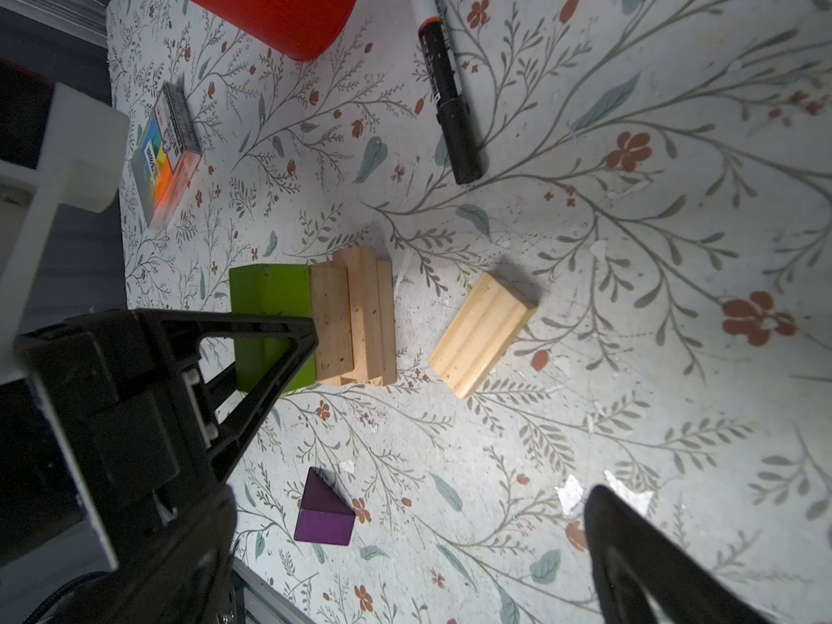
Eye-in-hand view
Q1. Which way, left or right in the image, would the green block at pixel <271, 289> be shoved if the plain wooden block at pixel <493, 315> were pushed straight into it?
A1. Left

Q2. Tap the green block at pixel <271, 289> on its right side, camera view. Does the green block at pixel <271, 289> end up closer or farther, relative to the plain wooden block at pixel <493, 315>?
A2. Farther

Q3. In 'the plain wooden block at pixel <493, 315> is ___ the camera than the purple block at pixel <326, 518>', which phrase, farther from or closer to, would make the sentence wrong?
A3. Farther from

